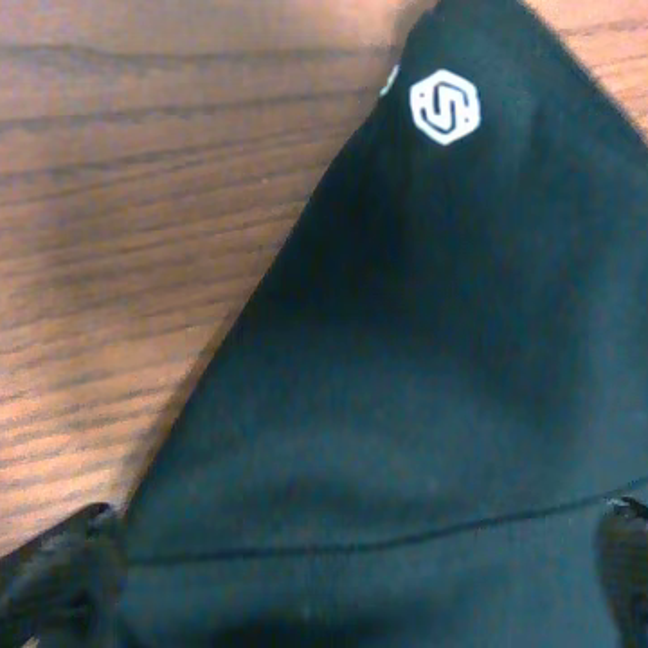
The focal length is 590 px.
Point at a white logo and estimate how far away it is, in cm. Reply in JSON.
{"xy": [443, 96], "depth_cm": 15.7}
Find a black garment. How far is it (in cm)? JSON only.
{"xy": [476, 377], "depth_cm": 15.9}
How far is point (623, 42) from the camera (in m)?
0.180
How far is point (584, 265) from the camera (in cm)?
15.2
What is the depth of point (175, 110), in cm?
16.0
